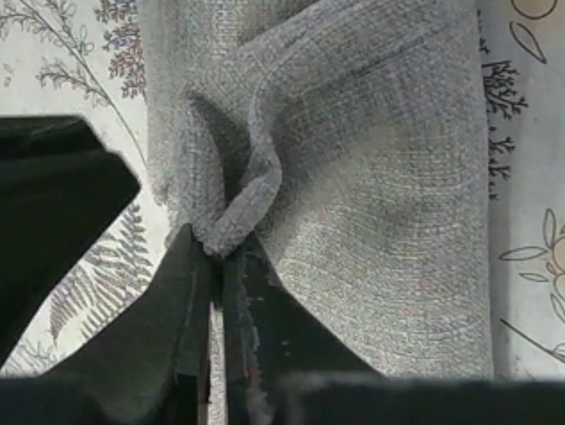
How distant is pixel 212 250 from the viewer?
126mm

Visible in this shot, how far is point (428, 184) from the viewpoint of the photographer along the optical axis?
0.490ft

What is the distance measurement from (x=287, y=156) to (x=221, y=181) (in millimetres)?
15

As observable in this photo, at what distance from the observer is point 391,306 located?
16.8 centimetres

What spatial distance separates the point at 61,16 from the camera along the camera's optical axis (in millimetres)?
223

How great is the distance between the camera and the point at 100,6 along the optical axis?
211 millimetres

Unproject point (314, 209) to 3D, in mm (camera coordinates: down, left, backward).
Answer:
(-1, -6, -152)

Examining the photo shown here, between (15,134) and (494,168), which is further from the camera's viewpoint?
(494,168)

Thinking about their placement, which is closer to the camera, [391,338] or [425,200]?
[425,200]

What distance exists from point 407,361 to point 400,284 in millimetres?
21

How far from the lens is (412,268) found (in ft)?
0.53

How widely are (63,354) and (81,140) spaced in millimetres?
188

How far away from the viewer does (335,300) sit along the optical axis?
0.558ft

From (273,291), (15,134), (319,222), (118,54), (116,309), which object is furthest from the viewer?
(116,309)

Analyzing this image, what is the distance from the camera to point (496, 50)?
0.15 meters

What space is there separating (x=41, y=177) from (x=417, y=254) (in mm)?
76

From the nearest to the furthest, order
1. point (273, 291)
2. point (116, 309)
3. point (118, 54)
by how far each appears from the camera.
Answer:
point (273, 291), point (118, 54), point (116, 309)

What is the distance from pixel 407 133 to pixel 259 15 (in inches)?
1.52

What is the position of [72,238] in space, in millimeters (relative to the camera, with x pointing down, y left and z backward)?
(5, 38, -137)

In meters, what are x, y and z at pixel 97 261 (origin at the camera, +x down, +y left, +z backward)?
(0.017, 0.065, -0.268)

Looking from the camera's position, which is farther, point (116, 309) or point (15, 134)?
point (116, 309)

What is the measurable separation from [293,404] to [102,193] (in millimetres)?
107

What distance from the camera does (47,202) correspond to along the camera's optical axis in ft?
0.42
